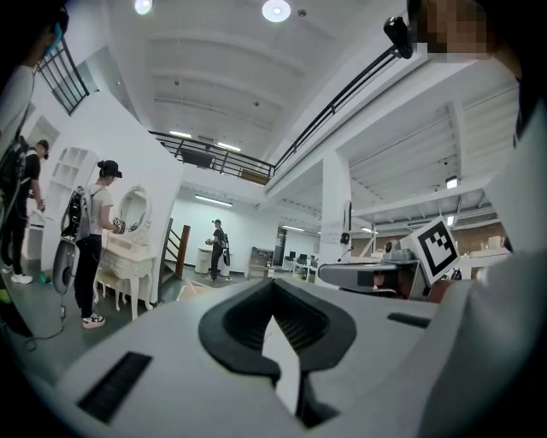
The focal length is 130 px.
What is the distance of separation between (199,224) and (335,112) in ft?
15.386

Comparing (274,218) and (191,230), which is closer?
(191,230)

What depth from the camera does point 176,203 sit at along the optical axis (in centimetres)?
374.6

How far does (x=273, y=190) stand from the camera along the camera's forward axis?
10.169 feet

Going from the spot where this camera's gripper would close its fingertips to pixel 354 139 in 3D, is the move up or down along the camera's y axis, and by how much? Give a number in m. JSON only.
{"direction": "up", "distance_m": 0.897}

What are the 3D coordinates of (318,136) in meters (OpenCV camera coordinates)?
(0.640, -1.123, 1.569)

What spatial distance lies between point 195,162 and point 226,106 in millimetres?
2996

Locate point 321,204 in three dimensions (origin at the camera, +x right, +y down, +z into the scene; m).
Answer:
(1.542, -0.377, 3.864)

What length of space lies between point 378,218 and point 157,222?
103.03 inches

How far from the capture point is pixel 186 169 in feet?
9.592

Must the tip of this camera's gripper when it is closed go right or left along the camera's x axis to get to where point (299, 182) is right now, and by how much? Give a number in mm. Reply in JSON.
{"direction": "right", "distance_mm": 492}

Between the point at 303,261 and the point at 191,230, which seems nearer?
the point at 191,230

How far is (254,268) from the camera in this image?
14.486 feet

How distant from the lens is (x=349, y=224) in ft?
3.596

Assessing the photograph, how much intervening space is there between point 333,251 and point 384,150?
1.656m

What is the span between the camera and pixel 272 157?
18.445ft

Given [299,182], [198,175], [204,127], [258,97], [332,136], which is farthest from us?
[204,127]

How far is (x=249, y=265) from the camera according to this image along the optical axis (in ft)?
14.338

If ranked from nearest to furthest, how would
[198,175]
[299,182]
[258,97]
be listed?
[299,182] → [198,175] → [258,97]

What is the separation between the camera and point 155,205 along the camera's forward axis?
137.0 centimetres

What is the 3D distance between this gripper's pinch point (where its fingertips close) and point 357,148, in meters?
1.737

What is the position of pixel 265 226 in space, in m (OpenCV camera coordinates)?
(-0.275, 0.364, 4.964)

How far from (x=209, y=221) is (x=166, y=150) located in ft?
9.798

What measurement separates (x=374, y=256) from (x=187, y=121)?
7.913 metres

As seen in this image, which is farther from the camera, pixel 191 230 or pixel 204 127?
pixel 204 127

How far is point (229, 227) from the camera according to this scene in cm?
441.8

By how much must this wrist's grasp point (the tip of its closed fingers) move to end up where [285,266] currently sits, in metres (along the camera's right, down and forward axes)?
(0.584, 2.137, 5.332)
